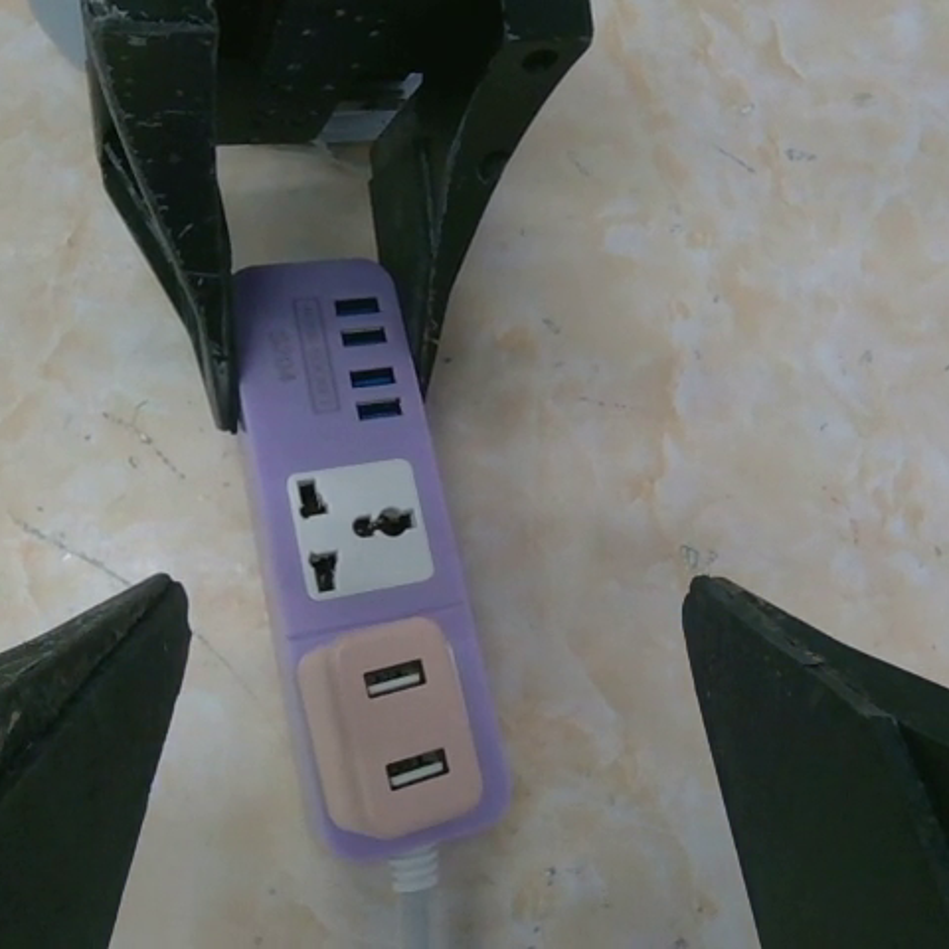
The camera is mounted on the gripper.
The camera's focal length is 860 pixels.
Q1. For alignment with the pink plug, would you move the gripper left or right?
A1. left

